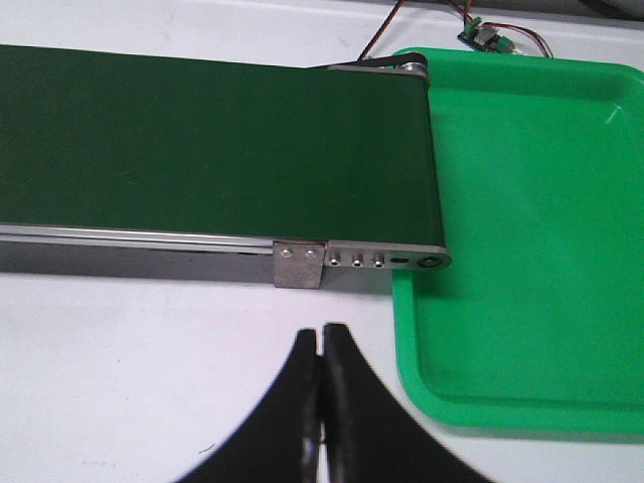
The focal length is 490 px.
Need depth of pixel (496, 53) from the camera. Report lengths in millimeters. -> 460 millimeters.
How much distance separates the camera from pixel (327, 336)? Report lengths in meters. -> 0.107 meters.
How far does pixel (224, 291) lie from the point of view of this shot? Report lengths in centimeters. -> 35.9 centimeters.
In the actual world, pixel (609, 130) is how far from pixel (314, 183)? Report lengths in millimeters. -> 309 millimeters.
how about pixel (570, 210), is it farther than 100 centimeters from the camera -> No.
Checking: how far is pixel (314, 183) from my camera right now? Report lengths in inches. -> 12.8 inches.
